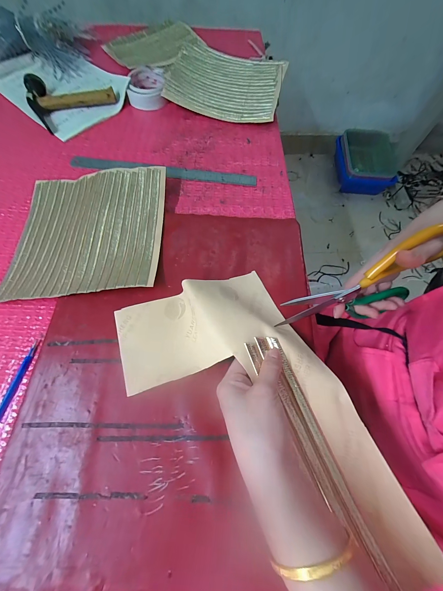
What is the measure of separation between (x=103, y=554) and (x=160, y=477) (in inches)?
2.61

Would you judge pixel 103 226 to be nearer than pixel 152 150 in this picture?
Yes

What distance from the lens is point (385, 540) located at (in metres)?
0.183

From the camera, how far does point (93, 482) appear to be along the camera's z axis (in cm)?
21.1

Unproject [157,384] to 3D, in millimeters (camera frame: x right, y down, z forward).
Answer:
(-68, 94, 245)

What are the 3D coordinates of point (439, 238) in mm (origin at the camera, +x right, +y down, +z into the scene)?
(198, -52, 210)

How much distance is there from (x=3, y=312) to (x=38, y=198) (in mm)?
187

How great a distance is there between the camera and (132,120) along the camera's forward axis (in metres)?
0.463

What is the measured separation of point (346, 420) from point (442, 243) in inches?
7.23

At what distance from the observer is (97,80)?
20.05 inches

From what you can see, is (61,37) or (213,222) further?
(61,37)

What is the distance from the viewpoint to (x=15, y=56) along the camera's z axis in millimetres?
495

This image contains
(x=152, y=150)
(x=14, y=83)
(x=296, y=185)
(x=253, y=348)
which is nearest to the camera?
(x=253, y=348)

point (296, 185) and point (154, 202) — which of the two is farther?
point (296, 185)

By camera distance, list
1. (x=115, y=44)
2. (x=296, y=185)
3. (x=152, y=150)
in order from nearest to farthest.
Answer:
(x=152, y=150), (x=115, y=44), (x=296, y=185)

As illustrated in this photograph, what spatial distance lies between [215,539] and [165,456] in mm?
77

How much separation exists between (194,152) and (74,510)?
51.0cm

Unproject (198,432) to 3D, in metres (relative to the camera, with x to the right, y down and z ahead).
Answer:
(-0.023, 0.136, 0.229)

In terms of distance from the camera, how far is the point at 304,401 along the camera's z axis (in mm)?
217

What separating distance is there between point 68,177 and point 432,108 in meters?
1.667

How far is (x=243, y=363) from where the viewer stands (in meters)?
0.222

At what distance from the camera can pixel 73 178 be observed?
15.27 inches

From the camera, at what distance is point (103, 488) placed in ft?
0.689
